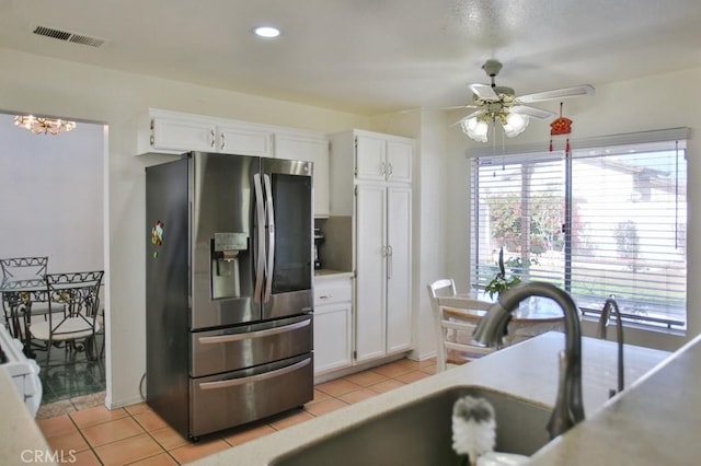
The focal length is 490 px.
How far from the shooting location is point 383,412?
121cm

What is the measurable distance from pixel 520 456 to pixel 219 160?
2.38m

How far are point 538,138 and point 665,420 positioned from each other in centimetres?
358

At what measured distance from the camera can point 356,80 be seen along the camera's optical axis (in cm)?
356

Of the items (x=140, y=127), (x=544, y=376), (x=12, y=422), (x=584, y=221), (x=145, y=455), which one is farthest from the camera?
(x=584, y=221)

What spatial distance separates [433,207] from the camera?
184 inches

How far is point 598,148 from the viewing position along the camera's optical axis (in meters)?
3.78

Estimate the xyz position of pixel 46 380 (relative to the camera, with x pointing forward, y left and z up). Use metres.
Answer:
(3.99, 2.48, -1.20)

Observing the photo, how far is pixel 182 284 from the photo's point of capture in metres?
2.96

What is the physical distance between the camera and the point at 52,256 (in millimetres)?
5637

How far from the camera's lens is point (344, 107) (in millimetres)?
4457

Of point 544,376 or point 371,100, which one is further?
point 371,100

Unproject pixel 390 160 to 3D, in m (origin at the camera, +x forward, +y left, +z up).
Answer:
(4.30, -0.35, 0.64)

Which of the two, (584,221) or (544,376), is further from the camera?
(584,221)

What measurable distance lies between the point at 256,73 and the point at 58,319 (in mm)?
3257

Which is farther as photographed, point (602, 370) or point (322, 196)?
point (322, 196)

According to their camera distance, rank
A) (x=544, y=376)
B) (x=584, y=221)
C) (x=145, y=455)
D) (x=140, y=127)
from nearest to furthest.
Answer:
(x=544, y=376), (x=145, y=455), (x=140, y=127), (x=584, y=221)

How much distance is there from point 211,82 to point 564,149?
282 centimetres

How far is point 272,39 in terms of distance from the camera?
2746mm

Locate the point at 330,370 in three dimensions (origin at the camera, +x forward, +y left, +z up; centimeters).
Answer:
(392, 16, -110)

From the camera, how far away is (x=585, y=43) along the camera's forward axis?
2812 millimetres

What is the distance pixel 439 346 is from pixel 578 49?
6.48 ft

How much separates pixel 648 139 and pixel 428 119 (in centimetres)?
180
